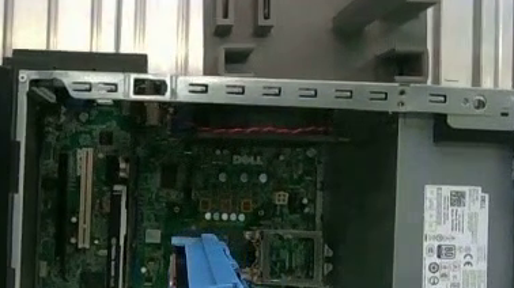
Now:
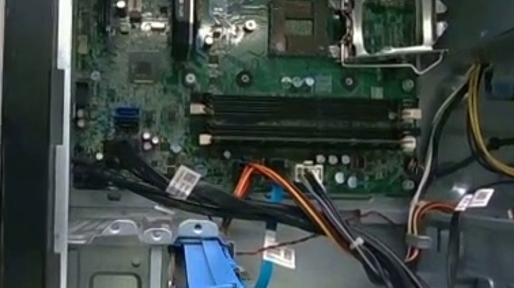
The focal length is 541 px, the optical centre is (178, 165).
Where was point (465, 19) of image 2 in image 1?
[341, 274]
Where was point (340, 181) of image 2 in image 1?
out of view
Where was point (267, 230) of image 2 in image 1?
out of view
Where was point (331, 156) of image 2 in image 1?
out of view
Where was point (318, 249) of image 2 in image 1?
out of view
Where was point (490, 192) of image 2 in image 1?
out of view
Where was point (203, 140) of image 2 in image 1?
out of view
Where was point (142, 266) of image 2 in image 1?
out of view
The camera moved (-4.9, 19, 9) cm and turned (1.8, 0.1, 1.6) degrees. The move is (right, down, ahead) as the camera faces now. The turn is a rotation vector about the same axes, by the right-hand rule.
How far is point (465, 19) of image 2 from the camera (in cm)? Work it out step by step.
Match in image 1: (341, 274)
Lens distortion: small
Corrected for the turn = (341, 274) rotated by (-1.8, -0.1, -1.6) degrees = (344, 287)
Parallax in y = 287 − 19 = 268 px
Pixels from centre = 287 − 165 = 122 px
Depth = (focal length × move down − pixels from centre × move ahead) / parallax = (541 × 19 − 122 × 9) / 268 = (10279 − 1098) / 268 = 9181 / 268 = 34.3 cm
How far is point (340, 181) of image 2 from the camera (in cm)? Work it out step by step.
Match in image 1: out of view, so can't triangulate
Estimated depth ≈ 37.5 cm
